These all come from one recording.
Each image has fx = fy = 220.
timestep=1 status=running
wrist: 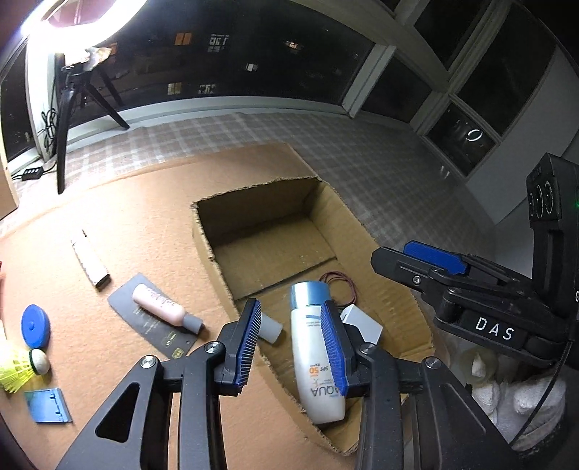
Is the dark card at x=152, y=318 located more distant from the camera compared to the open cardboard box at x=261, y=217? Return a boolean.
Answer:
false
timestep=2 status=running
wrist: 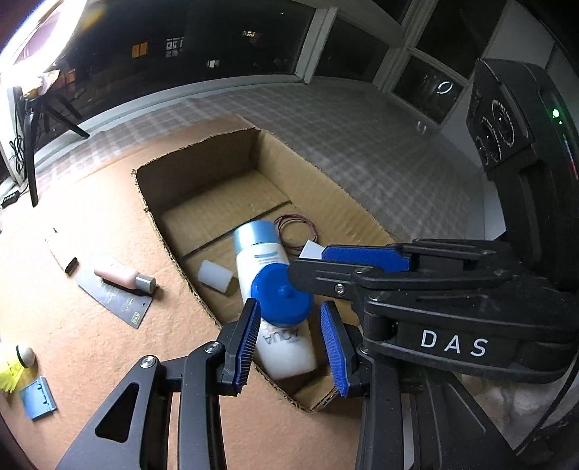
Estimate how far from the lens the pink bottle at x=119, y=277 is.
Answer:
16.0 cm
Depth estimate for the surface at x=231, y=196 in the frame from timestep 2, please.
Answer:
25.9 cm
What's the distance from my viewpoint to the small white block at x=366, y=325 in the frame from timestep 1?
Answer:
21.8 cm
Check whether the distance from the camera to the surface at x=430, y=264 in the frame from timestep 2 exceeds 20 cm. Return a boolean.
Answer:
false
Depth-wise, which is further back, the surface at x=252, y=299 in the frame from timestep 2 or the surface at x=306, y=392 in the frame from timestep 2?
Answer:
the surface at x=306, y=392 in the frame from timestep 2
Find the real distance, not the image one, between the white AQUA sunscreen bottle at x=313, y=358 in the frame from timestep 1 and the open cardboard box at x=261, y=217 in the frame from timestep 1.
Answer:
17.2 cm
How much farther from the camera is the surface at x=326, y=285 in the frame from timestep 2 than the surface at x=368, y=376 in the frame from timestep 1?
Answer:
3.8 cm
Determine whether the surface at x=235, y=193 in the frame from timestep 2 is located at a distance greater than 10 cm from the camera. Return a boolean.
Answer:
true
